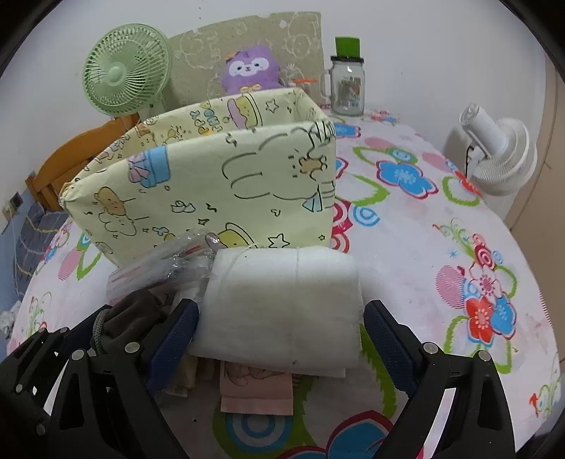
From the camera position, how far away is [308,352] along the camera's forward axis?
9.3cm

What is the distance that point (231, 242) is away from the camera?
5.46 inches

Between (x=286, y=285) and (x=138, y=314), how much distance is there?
8.8 cm

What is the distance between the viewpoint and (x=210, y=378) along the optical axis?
106 millimetres

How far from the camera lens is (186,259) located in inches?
4.86

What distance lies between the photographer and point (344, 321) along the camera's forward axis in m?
0.098

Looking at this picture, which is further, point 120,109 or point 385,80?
point 385,80

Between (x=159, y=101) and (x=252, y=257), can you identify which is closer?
(x=252, y=257)

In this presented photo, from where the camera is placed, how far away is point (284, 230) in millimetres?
132

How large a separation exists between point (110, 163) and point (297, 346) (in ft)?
0.714

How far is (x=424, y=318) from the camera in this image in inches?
4.53

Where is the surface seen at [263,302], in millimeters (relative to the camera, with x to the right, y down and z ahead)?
(-9, 30, 105)

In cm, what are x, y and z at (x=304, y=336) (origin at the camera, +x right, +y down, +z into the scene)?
(1.1, 4.5, 9.6)

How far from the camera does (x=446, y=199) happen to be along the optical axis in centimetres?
19.3

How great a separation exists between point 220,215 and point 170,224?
3.4 cm

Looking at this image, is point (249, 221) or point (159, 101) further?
point (159, 101)

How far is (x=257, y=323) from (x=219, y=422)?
0.067m

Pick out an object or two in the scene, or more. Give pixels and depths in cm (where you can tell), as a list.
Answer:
- grey pouch (123, 318): 9.7 cm
- pink folded cloth (255, 392): 9.5 cm
- flowered tablecloth (441, 247): 15.0 cm
- folded white cloth (282, 300): 10.5 cm
- box (211, 184): 10.5 cm
- white fan (494, 155)
